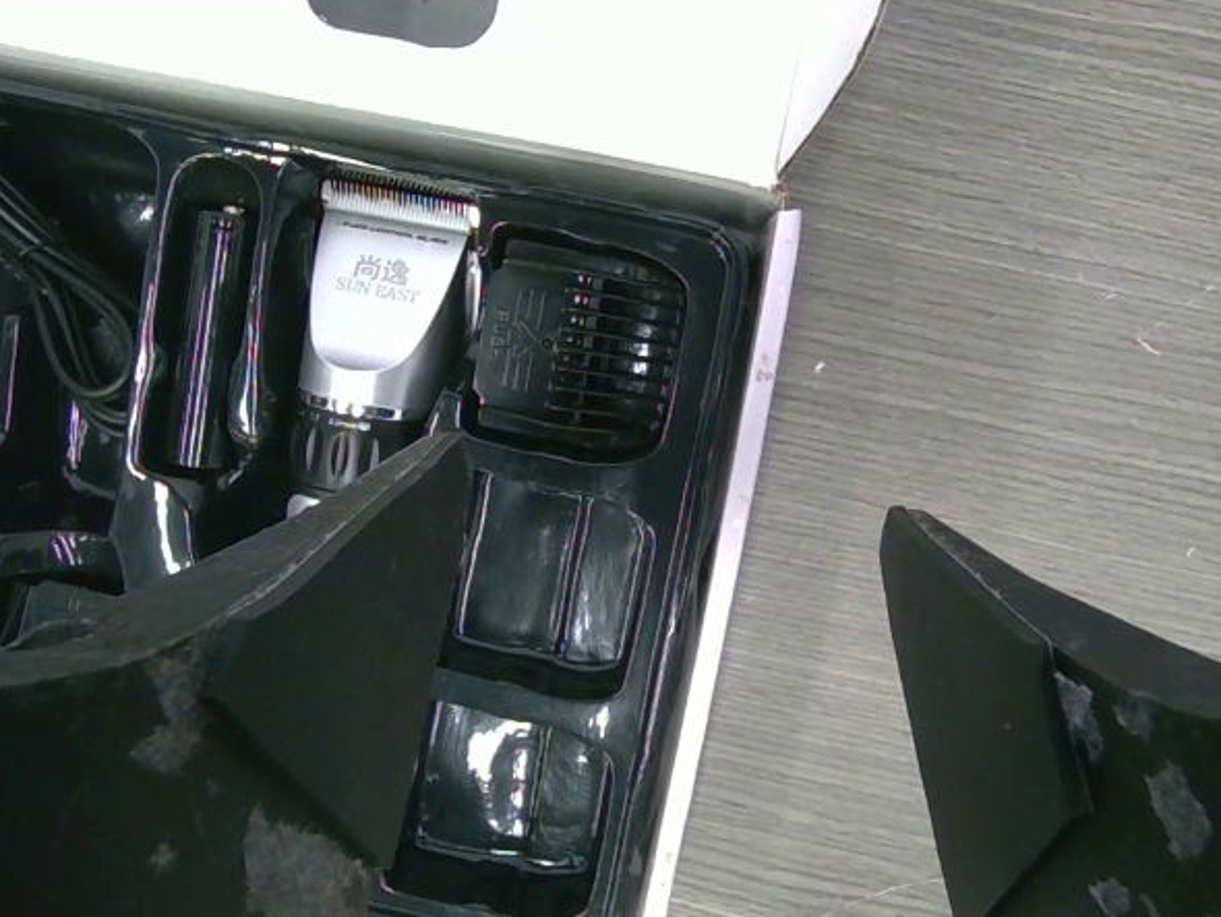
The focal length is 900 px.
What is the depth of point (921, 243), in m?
0.263
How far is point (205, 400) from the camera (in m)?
0.224
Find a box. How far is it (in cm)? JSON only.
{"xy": [588, 73], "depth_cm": 20.1}
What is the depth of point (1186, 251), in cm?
26.0
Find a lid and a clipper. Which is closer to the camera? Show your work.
Lid: at (648, 46), depth ≈ 20.1 cm
Clipper: at (394, 263), depth ≈ 22.4 cm
Compare the depths: 20.1 < 22.4
Closer to the camera: lid
